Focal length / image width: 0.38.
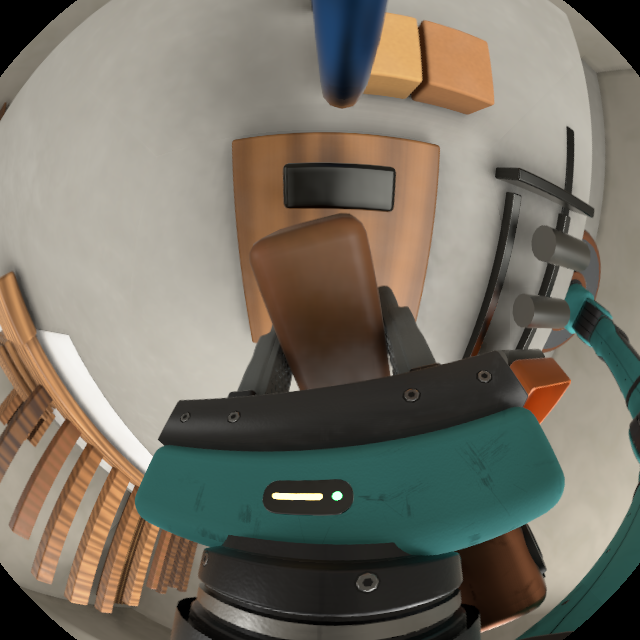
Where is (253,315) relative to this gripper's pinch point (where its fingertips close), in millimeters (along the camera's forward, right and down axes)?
(150, -95, 0)

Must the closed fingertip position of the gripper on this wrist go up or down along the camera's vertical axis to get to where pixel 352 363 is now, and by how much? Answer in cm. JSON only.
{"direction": "down", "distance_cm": 2.6}

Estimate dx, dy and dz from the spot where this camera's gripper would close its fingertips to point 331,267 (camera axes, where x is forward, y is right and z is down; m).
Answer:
(-0.062, -0.005, -0.014)

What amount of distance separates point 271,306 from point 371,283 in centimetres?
4.2

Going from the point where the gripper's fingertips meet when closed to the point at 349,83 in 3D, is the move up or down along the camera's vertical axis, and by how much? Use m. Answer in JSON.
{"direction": "up", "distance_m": 0.062}

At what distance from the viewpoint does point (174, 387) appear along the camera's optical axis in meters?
0.435

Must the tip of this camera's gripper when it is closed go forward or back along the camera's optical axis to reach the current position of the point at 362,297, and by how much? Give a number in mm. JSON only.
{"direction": "back", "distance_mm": 57}

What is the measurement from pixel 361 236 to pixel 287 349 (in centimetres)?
5.9

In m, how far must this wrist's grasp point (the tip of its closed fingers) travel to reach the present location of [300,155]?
0.168

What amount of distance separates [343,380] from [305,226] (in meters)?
0.073

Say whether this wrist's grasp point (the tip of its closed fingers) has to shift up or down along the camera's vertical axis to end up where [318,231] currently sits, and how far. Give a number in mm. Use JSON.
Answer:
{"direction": "up", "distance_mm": 27}

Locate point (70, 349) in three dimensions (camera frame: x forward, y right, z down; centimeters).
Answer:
(41.6, -70.0, 8.3)

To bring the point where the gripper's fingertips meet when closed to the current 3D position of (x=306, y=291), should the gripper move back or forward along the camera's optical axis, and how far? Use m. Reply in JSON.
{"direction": "back", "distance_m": 0.057}

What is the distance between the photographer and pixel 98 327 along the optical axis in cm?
36.8

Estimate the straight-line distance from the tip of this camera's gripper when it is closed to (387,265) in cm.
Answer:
13.7

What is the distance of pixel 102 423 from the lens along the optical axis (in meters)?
0.628

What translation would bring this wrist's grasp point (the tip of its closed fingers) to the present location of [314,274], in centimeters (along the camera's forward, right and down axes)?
(-6.0, -1.2, -1.1)

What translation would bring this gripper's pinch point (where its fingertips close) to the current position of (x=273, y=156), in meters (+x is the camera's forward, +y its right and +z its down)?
(0.051, -0.057, -0.159)

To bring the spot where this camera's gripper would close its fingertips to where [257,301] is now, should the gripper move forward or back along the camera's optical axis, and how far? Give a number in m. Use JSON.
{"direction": "forward", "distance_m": 0.139}

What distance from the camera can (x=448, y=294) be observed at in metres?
0.299
